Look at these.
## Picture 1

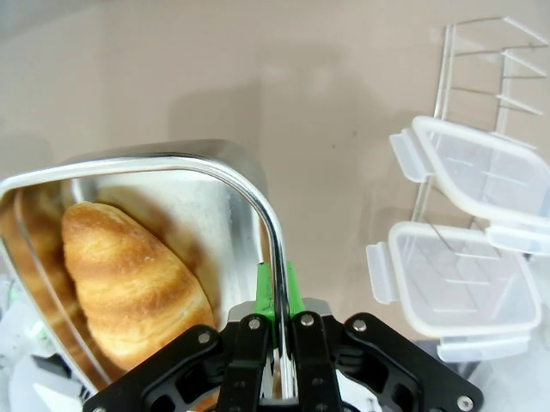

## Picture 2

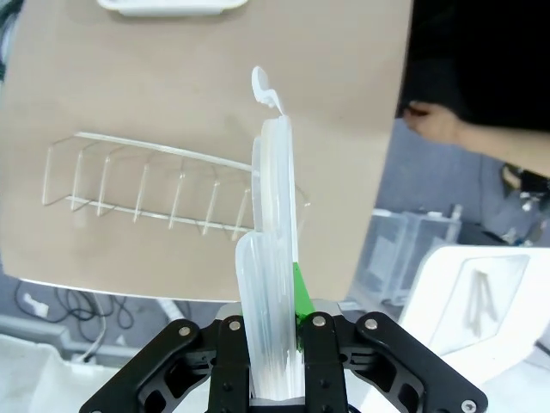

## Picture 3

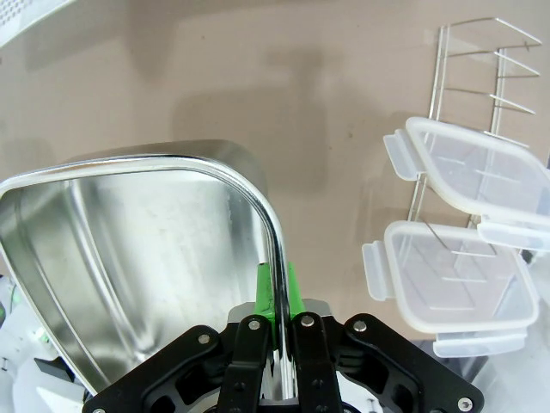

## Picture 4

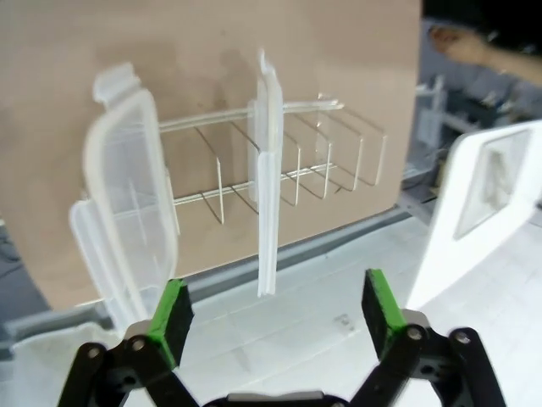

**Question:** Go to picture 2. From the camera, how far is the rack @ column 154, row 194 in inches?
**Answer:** 15.8

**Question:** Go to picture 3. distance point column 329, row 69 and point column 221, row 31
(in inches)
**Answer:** 4.8

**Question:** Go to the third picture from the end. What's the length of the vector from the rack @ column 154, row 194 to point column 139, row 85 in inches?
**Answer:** 5.8

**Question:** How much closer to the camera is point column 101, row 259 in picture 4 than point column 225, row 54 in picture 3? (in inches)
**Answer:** 5.4

